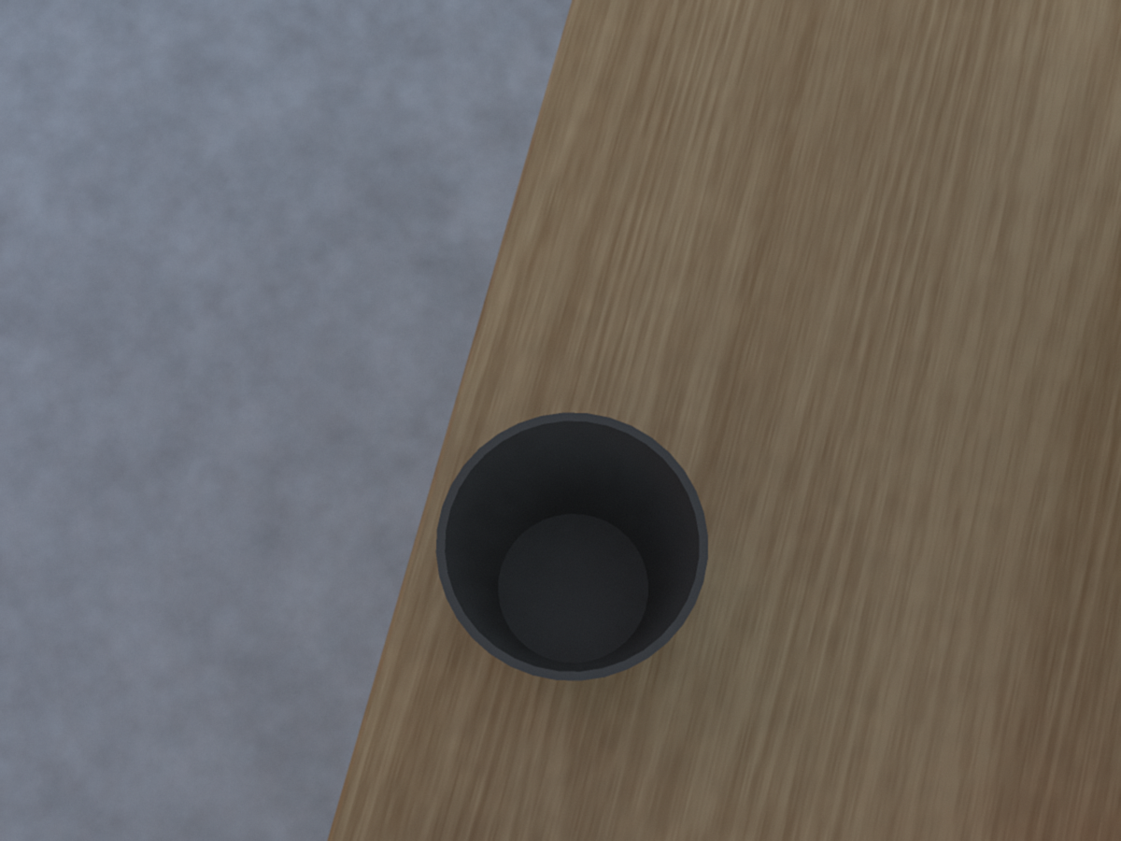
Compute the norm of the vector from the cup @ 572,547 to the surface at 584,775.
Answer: Around 87 mm
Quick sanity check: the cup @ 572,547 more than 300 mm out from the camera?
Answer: Yep
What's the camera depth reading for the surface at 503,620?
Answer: Around 660 mm
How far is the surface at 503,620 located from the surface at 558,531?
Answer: Around 42 mm
